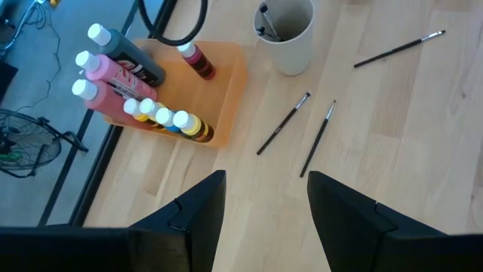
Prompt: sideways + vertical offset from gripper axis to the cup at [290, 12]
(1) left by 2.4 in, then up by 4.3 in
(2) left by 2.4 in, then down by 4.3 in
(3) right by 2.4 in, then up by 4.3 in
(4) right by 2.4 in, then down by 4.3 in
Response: 3

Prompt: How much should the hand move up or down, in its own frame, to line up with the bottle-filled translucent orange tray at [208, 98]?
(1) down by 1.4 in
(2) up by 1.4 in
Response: 1

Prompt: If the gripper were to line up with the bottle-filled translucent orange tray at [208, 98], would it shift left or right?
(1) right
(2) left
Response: 2

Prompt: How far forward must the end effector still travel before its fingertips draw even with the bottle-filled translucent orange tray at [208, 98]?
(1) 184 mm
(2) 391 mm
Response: 2

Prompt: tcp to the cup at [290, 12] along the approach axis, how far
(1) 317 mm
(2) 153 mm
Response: 1

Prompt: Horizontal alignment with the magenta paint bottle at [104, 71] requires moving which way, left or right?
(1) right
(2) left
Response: 2

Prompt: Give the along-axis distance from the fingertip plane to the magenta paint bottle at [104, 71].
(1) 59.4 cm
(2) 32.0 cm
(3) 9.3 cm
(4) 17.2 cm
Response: 2

